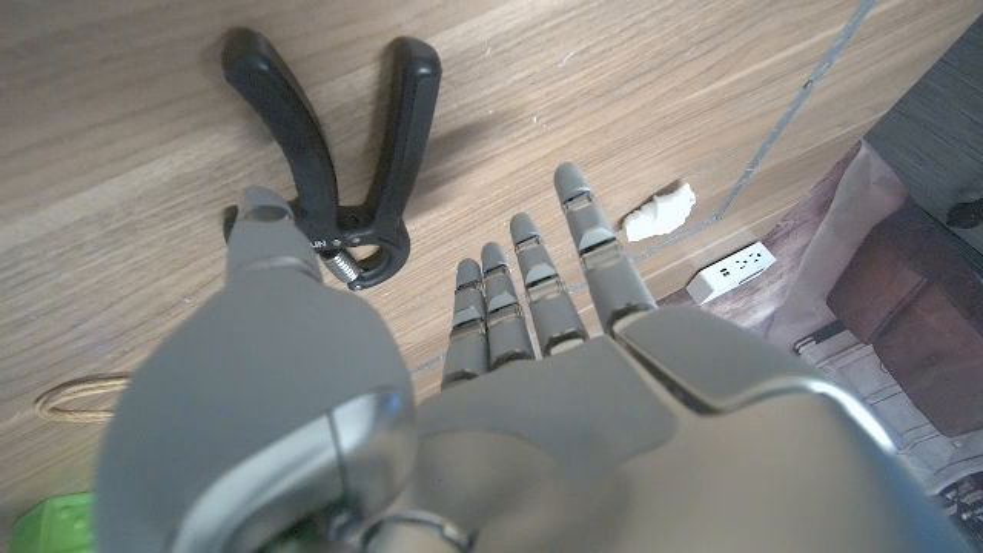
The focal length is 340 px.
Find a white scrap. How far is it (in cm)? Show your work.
Location: (661, 215)
Opposite edges: (653, 200), (669, 233)
Apparent size = sqrt((669 - 653)**2 + (233 - 200)**2) = 37 px
Real size ~ 3.6 cm
Depth = focal length * real size / apparent size = 340 * 3.6 / 37 = 33.1 cm
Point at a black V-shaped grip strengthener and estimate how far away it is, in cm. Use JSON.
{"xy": [340, 228], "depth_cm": 19.9}
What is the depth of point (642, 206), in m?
0.36
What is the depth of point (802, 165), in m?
0.46
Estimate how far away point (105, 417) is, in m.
0.27
